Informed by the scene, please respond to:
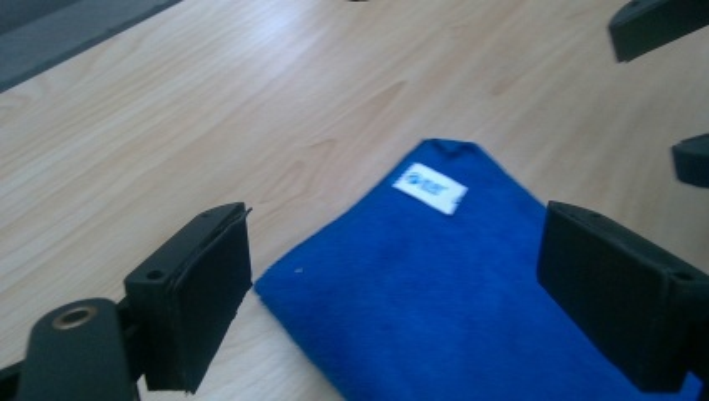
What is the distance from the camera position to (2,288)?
18.3cm

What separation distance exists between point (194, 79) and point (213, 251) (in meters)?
0.217

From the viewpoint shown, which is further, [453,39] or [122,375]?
[453,39]

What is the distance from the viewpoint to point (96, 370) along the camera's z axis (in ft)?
0.165

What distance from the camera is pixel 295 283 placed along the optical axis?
181 mm

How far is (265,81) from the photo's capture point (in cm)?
25.5

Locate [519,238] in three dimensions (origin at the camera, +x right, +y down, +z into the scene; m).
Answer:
(0.091, 0.021, 0.201)

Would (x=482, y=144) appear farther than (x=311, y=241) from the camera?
Yes

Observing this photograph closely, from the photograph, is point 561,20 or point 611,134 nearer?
point 611,134

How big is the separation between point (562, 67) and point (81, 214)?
1.102 feet

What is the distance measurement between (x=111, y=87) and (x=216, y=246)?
235 millimetres

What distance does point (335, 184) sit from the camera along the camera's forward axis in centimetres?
21.7

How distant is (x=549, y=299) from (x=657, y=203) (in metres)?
0.103

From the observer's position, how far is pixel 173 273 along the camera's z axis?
65 mm

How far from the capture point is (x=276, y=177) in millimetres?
218

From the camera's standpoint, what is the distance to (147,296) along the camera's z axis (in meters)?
0.062

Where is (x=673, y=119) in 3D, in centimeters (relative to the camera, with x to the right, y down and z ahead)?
(22.1, -5.6, 25.0)
